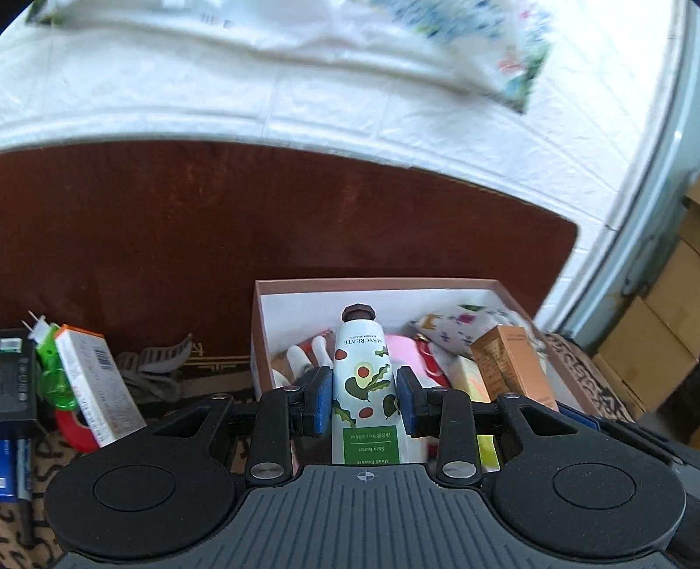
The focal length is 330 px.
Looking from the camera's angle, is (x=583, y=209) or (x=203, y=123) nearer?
(x=203, y=123)

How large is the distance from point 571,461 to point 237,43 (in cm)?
28.1

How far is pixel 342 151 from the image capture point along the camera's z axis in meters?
0.25

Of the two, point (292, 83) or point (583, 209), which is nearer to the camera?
point (292, 83)

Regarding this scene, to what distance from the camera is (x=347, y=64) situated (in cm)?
22.0

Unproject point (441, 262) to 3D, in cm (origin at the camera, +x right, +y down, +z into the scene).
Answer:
(8.9, -4.0, 36.2)

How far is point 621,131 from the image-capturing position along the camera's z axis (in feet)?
1.33

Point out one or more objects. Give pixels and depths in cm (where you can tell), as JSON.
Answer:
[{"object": "green plug", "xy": [55, 367]}, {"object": "brown mat", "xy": [263, 210], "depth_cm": 25.0}, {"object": "gold carton", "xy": [512, 363], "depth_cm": 14.8}, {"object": "white-and-orange carton", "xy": [96, 389], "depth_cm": 18.9}, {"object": "pink-rimmed box", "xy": [372, 283], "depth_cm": 32.8}, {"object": "white hand-cream tube", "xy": [362, 372], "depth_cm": 13.7}]

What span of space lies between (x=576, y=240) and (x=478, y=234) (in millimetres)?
239

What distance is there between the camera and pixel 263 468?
62 millimetres

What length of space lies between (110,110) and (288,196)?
0.562ft

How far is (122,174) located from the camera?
0.18 metres

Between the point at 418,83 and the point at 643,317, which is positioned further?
the point at 643,317

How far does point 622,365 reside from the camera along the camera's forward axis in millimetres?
930

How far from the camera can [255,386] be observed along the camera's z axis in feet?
1.01

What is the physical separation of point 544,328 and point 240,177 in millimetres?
748

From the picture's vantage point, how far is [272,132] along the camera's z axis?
0.24 meters

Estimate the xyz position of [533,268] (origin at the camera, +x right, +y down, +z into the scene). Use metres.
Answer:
(0.255, -0.043, 0.444)
